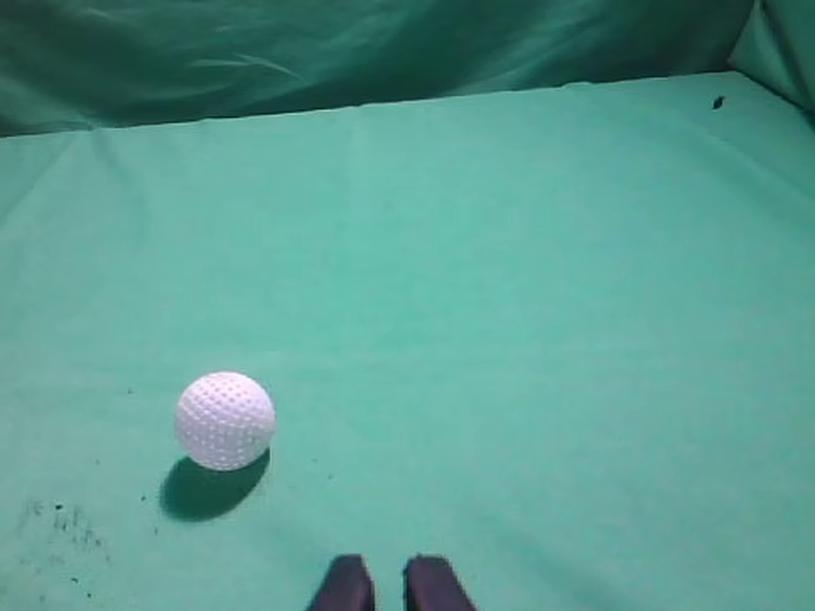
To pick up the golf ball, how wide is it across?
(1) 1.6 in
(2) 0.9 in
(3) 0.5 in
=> (1) 1.6 in
